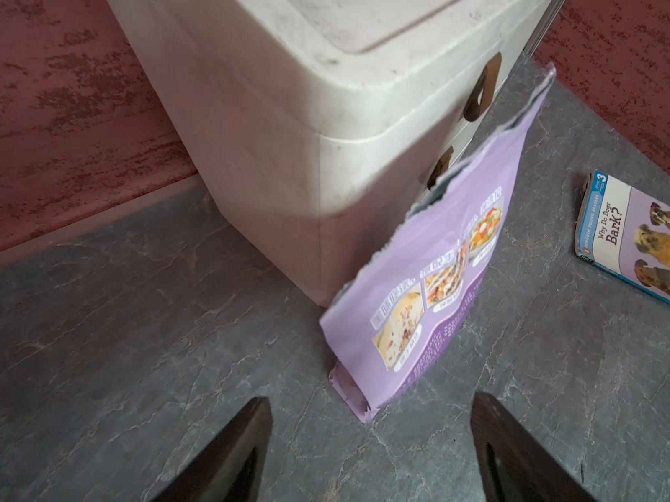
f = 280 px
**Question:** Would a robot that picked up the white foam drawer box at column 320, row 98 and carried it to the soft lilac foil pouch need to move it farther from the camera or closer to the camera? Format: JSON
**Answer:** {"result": "farther"}

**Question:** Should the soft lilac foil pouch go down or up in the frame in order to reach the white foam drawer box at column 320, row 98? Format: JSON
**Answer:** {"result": "up"}

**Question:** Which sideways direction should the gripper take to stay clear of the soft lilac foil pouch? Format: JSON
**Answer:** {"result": "left"}

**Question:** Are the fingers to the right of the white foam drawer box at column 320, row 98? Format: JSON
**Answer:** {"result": true}

